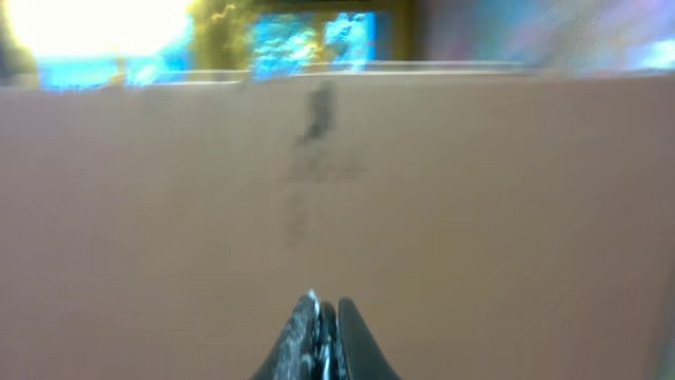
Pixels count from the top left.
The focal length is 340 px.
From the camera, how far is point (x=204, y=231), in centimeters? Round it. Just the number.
51
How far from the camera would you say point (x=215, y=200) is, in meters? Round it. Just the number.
0.49
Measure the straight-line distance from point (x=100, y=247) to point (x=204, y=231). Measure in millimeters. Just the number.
157
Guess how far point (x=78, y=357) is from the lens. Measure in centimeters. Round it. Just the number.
55
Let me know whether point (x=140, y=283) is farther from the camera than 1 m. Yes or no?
no
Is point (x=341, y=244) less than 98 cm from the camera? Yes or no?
yes
